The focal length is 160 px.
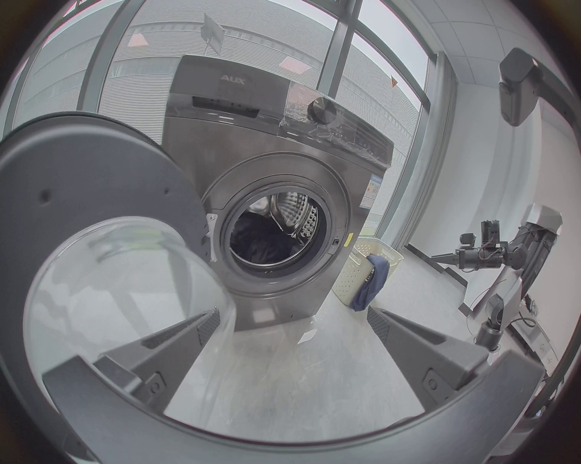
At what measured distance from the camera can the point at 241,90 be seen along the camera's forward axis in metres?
0.208

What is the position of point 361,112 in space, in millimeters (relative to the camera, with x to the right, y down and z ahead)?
(621, -1040, 1089)

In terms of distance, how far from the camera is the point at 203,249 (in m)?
0.281

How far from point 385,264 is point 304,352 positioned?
562mm

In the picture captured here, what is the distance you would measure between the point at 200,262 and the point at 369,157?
0.458 m

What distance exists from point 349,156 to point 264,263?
0.468m

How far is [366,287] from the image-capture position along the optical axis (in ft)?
2.410

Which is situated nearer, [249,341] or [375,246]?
[249,341]

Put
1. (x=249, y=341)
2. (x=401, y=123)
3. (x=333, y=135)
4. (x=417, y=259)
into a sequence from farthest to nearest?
(x=417, y=259) → (x=401, y=123) → (x=249, y=341) → (x=333, y=135)

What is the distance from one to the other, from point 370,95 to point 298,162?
1446 mm

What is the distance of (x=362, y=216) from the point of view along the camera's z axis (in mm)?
497

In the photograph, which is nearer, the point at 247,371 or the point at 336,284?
the point at 247,371

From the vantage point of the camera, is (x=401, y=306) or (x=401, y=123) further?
(x=401, y=123)

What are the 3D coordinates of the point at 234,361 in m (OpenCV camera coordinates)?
(-0.208, 0.490, 0.464)

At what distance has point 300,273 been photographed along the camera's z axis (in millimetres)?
527

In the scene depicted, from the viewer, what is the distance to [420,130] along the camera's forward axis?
1382mm

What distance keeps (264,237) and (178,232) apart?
1.543ft

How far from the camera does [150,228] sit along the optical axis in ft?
0.441

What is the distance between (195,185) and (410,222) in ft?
7.579

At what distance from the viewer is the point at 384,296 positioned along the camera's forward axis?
101.6cm

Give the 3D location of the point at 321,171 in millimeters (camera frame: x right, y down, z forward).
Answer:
(76, -146, 363)

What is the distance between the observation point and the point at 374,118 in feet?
3.821

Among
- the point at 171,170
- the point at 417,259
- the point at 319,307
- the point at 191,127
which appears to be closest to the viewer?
the point at 171,170
